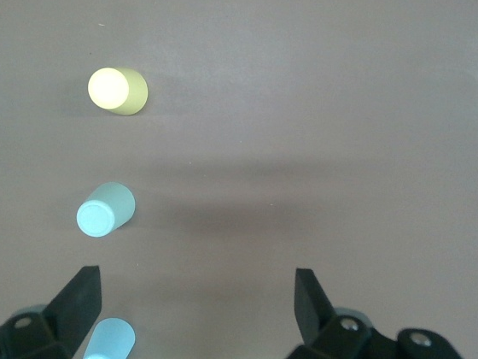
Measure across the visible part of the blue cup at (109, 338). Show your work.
Real size ≈ 7.7 cm
Opposite edges: (90, 338), (135, 338)
Apparent size = 135 - 90 = 45 px
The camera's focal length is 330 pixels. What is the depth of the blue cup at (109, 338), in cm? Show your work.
Depth = focal length * real size / apparent size = 330 * 7.7 / 45 = 56.5 cm
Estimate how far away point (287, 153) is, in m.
0.551
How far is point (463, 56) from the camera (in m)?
0.531
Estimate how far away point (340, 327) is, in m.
0.103
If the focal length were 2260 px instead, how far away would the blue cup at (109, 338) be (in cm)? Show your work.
Depth = focal length * real size / apparent size = 2260 * 7.7 / 45 = 386.7 cm
